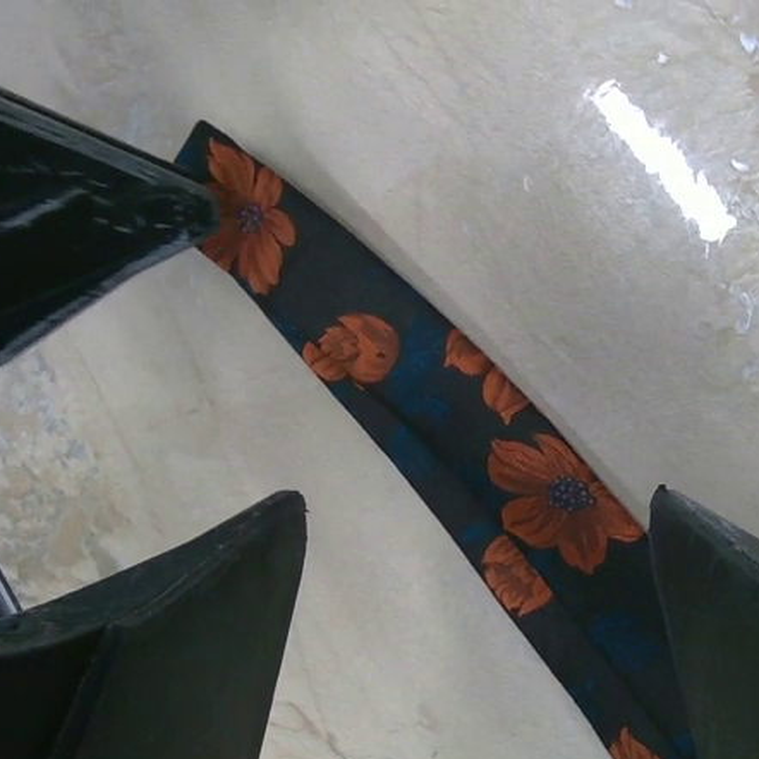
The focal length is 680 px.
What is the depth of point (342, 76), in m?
0.212
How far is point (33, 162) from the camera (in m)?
0.144
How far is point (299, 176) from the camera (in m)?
0.221
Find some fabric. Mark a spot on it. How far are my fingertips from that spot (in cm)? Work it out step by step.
Where the fingertips would meet: pixel (474, 504), depth ≈ 14.9 cm
Fabric: pixel (560, 553), depth ≈ 18.8 cm
Ahead = object depth - fingertip depth = 18.8 - 14.9 = 3.9 cm
Right of the fingertips ≈ 2.4 cm
Down from the fingertips ≈ 1.8 cm
Total distance = √(ahead² + right² + down²) = √(3.9² + 2.4² + 1.8²) = 4.9 cm
